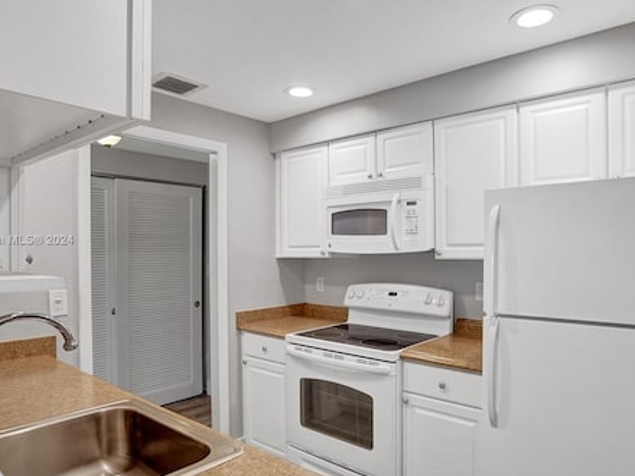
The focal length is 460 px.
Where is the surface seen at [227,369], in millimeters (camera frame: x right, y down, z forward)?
(-608, 903, 3216)

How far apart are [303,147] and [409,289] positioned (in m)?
1.28

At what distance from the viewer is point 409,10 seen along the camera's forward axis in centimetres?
189

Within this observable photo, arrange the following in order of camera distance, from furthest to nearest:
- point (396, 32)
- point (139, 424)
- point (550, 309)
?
1. point (396, 32)
2. point (550, 309)
3. point (139, 424)

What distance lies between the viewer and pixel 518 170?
2.28 metres

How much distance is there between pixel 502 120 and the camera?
2351mm

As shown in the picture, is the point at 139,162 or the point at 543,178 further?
the point at 139,162

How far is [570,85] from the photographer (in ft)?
6.85

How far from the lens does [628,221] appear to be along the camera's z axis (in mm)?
1532

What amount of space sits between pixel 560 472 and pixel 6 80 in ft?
6.62

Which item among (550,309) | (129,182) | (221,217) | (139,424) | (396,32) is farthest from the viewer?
(129,182)

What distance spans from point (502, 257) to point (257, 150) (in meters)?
2.16

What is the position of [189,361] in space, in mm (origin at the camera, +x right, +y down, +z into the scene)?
(-1223, 1194, 4579)

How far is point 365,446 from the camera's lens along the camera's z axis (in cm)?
247

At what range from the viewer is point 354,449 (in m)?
2.50

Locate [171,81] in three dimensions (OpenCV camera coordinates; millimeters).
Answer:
(-824, -889, 2706)

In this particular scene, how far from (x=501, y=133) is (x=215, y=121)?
188cm

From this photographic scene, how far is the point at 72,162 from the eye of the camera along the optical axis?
88.3 inches

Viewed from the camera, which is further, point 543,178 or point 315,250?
point 315,250

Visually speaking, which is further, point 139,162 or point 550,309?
point 139,162

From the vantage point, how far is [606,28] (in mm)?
1973

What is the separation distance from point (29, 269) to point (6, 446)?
1.03m

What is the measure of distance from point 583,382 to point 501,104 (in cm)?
142
